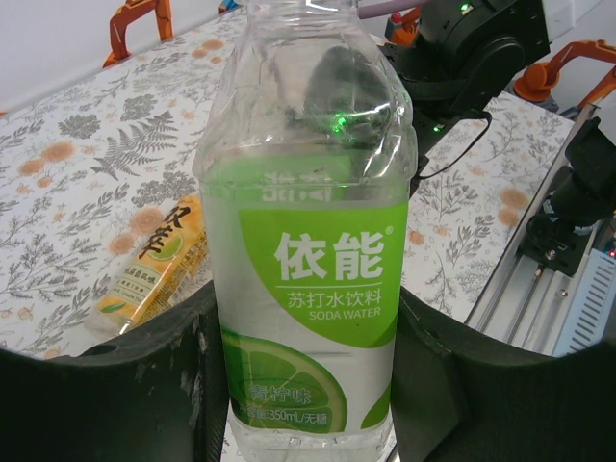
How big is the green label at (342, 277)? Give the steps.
True size ≈ 3.6 cm
Edge pixels: (262, 281), (400, 275)
Size in pixels = √((400 - 262)² + (281 - 275)²) = 138 px
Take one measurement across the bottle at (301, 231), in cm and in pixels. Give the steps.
True size ≈ 4.9 cm
Edge pixels: (207, 231), (404, 231)
Size in pixels = 404 - 207 = 197 px
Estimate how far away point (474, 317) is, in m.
0.43
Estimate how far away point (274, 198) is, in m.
0.08
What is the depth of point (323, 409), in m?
0.11
